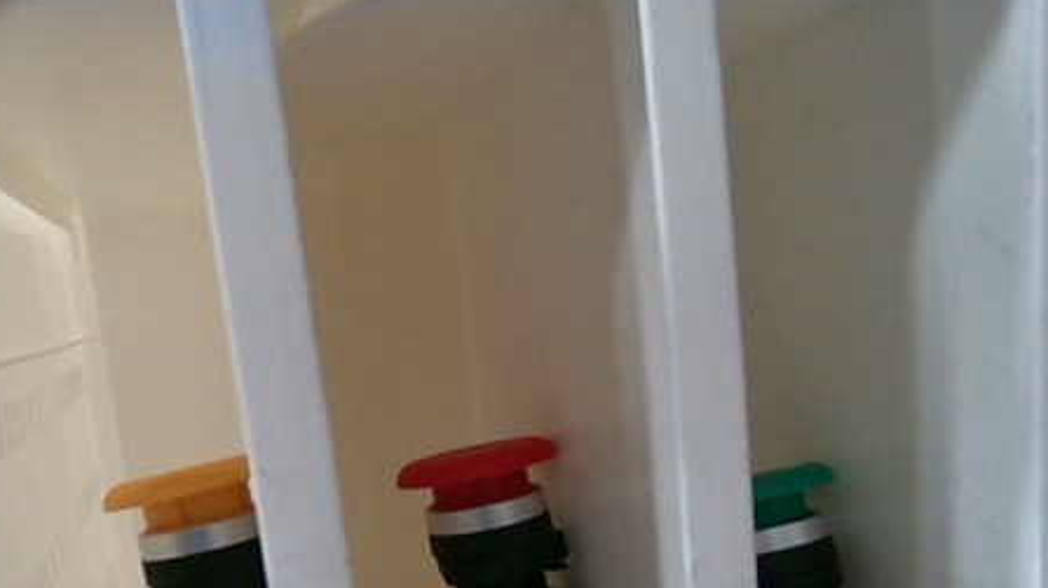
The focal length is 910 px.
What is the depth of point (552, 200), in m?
0.18
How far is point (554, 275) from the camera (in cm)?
18.8
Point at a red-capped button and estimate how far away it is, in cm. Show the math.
Position in the image: (479, 474)
Endpoints: (473, 445), (484, 505)
Span in pixels = sqrt((484 - 473)**2 + (505 - 445)**2) = 61 px
Real span ~ 1.4 cm
Depth = focal length * real span / span in pixels = 910 * 1.4 / 61 = 20.9 cm
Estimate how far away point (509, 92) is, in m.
0.19
